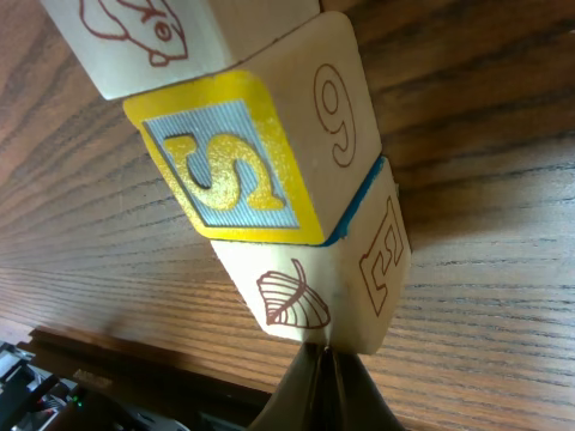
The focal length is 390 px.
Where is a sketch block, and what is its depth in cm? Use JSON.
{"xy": [319, 291], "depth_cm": 7.5}
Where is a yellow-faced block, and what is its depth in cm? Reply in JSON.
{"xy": [260, 132], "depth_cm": 5.5}
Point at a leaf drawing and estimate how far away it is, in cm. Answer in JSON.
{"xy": [295, 305], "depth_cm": 8.1}
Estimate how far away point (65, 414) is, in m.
0.249
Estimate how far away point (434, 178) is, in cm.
8.6
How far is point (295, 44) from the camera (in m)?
0.058
